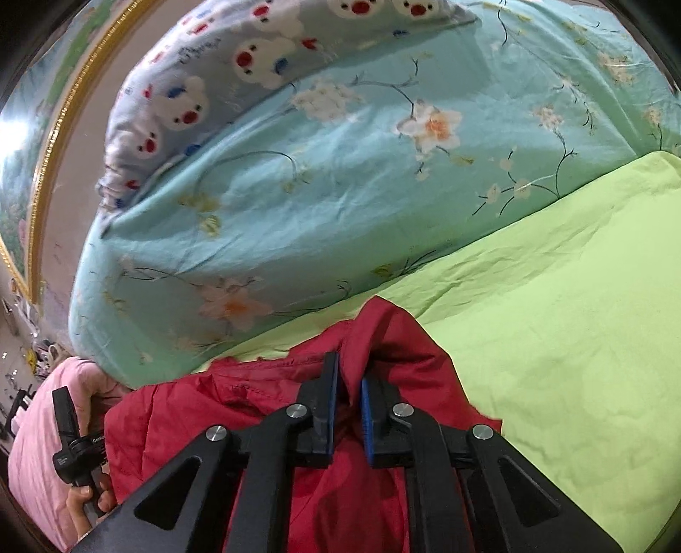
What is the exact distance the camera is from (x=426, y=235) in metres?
0.276

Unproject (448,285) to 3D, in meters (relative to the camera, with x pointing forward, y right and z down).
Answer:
(0.273, 0.114, -0.006)

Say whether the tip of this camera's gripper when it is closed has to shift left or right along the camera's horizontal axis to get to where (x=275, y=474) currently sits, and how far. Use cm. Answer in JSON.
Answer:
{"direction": "left", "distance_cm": 1.8}

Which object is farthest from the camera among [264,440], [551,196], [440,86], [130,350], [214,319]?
[130,350]

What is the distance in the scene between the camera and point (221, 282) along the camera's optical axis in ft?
0.978

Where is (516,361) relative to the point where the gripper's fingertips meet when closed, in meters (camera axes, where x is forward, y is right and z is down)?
(0.066, 0.155, 0.028)

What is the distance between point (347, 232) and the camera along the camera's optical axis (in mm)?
268

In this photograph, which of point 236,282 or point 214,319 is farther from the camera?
point 214,319

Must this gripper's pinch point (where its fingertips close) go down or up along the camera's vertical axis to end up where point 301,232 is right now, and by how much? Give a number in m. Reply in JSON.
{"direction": "up", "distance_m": 0.097}

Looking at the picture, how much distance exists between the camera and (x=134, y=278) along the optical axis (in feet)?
0.964

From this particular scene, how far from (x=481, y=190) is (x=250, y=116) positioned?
27.2cm

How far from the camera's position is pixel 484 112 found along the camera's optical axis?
0.695 ft

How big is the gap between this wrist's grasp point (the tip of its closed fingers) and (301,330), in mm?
229

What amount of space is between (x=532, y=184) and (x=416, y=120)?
157 mm

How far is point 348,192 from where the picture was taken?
25.2 cm

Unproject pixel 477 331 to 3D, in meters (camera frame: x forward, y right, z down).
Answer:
(0.239, 0.135, 0.041)

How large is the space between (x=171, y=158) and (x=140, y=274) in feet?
0.554

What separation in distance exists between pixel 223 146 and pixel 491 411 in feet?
1.230

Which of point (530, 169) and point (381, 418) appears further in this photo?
point (530, 169)

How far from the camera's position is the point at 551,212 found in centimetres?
23.4

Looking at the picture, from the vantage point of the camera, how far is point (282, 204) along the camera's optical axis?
259 mm

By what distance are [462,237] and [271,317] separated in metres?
0.269

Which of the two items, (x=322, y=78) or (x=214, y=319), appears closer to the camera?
(x=322, y=78)

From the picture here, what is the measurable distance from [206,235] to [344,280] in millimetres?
175

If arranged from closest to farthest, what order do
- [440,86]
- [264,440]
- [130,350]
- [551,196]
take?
[264,440], [440,86], [551,196], [130,350]

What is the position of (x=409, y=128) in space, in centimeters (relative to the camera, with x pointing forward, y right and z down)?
(22.7, 6.7, -16.8)

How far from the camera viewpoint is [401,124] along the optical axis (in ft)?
0.745
